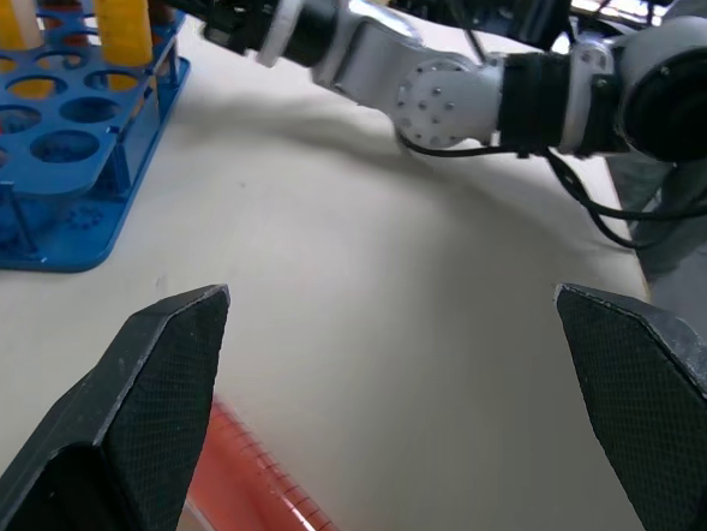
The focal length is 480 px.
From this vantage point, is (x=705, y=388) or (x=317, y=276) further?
(x=317, y=276)

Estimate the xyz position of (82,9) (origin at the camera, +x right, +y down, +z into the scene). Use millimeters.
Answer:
(-190, -180, 327)

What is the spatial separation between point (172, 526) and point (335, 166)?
270 millimetres

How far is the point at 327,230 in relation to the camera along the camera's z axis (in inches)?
10.62

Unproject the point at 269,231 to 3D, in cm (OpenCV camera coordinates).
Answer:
(-4.6, -1.9, 26.2)

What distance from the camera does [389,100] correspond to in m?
0.311

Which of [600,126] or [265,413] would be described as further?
[600,126]

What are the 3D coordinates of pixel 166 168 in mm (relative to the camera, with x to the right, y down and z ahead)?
(-115, -60, 291)

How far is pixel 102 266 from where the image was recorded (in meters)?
0.227

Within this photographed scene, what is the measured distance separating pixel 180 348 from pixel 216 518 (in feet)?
0.295

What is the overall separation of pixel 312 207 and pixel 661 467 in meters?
0.234

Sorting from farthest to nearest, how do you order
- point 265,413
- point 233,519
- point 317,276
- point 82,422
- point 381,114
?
point 381,114 → point 317,276 → point 265,413 → point 233,519 → point 82,422

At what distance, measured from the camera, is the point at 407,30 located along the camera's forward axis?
0.970ft

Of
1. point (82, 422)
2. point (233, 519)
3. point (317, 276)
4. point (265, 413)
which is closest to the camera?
point (82, 422)

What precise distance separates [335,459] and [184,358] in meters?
0.112

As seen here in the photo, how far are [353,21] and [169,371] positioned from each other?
273 millimetres

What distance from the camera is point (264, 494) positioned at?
144 millimetres

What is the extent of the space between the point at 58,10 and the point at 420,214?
0.283 metres

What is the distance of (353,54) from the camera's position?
29.8cm

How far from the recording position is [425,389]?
20.2cm

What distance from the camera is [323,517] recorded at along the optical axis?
0.148 meters

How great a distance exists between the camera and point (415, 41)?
0.966 ft

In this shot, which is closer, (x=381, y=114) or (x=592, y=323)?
(x=592, y=323)
